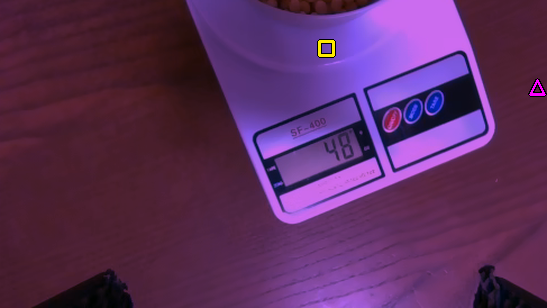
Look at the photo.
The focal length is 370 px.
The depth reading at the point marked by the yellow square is 21 cm.
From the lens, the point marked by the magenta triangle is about 24 cm away.
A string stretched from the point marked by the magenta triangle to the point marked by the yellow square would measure 15 cm.
